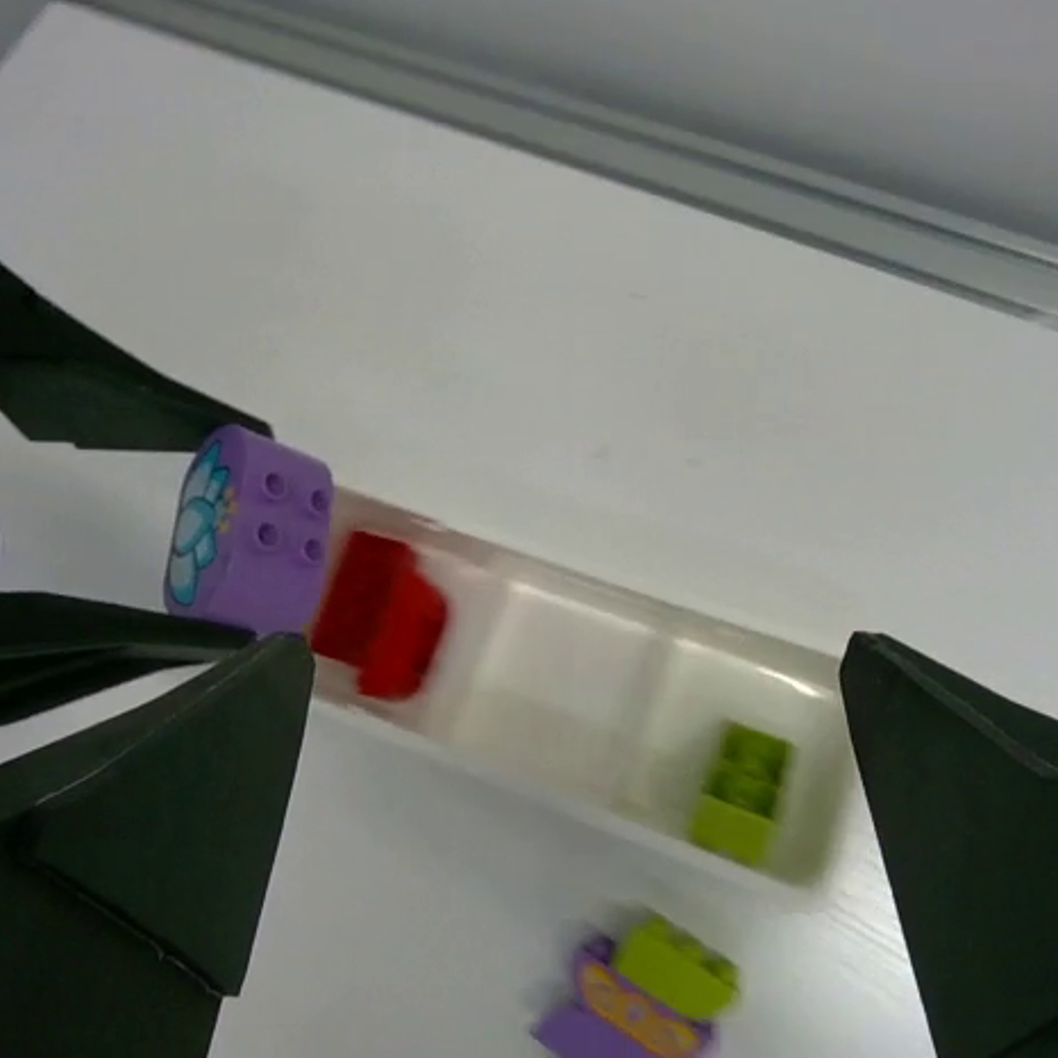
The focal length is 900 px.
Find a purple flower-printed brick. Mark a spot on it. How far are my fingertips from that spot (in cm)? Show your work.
Where the fingertips would meet: pixel (574, 654), depth ≈ 14.9 cm
Purple flower-printed brick: pixel (253, 514), depth ≈ 26.0 cm
Ahead = object depth - fingertip depth = 26.0 - 14.9 = 11.1 cm
Right of the fingertips ≈ -9.6 cm
Down from the fingertips ≈ -2.4 cm
Straight-line distance = √(ahead² + right² + down²) = √(11.1² + (-9.6)² + (-2.4)²) = 14.9 cm
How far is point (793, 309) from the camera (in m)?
0.47
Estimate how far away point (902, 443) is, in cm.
43.2
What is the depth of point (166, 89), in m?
0.60
